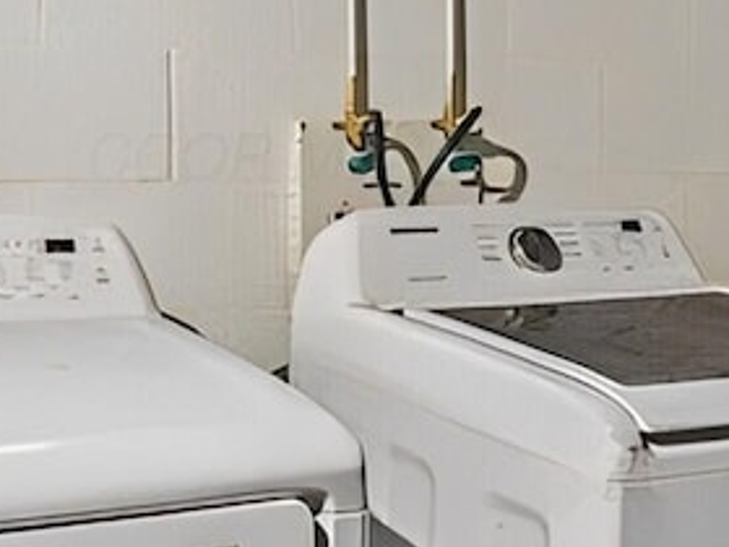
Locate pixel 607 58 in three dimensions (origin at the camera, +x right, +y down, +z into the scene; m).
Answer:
(0.38, -0.34, 2.17)

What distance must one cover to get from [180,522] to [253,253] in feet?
2.75

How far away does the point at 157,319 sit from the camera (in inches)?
67.2

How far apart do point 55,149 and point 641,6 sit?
970 mm

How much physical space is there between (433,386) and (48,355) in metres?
0.42

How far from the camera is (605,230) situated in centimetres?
199

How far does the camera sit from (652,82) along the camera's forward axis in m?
2.21

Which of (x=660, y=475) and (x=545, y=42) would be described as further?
(x=545, y=42)

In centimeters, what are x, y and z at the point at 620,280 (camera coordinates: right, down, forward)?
(36, 1, 196)

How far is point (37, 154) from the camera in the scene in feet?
5.85

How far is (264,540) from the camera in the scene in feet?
3.77

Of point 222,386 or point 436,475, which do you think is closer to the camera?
point 222,386

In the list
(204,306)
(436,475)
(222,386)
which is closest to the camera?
(222,386)

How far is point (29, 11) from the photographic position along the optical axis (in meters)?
1.77

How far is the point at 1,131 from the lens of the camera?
1.76m

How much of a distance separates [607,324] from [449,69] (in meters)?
0.51

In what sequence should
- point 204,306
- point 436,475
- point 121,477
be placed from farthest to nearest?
1. point 204,306
2. point 436,475
3. point 121,477

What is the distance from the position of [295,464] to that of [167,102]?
82 cm

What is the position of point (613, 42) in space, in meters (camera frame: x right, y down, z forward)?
(0.39, -0.36, 2.17)

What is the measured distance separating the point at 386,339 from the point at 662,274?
53 cm

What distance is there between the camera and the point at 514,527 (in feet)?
4.69

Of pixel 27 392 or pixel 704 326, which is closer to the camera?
pixel 27 392

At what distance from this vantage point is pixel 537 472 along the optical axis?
4.56ft
